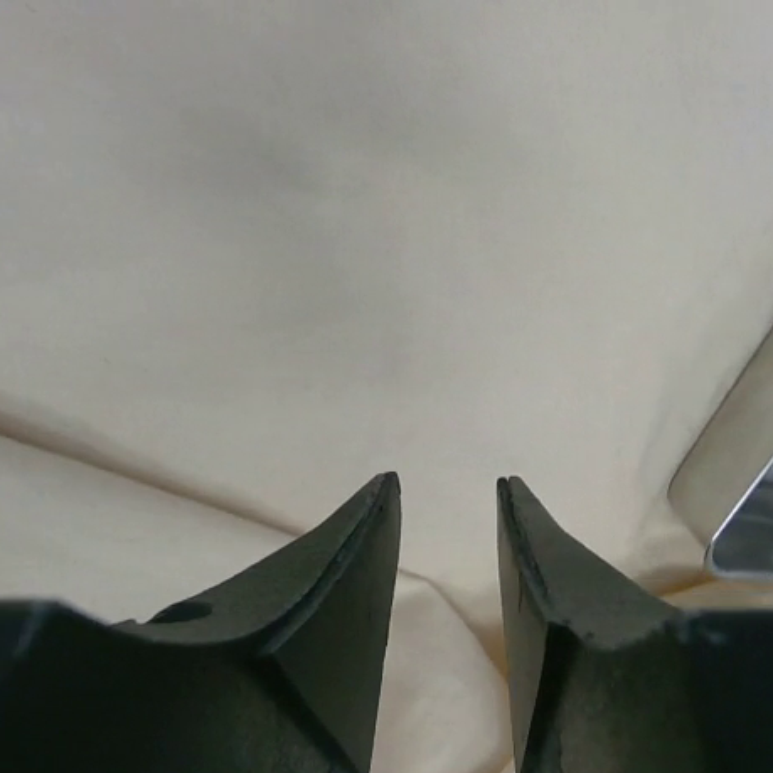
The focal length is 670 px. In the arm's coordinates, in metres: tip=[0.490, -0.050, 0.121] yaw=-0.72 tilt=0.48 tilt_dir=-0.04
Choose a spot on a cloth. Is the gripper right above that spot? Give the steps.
Cloth: at (277, 253)
Where the gripper would land: (351, 305)
Error right in the picture ≈ -0.023 m
Error up in the picture ≈ 0.023 m
Picture right, in the arm's axes = (cos(yaw), sin(yaw)) = (cos(-0.72), sin(-0.72)) = (0.752, -0.659)
Picture up, in the arm's axes = (-sin(yaw), cos(yaw)) = (0.659, 0.752)
Move = error right * picture right + error up * picture up = -0.023 * (0.752, -0.659) + 0.023 * (0.659, 0.752) = (-0.002, 0.032) m
Goal = tip + move = (0.490, -0.050) + (-0.002, 0.032) = (0.488, -0.018) m
Length of the move = sqrt((-0.002)^2 + 0.032^2) = 0.032 m
Lined up (within 0.02 m)? 0.032 >= 0.02, so no
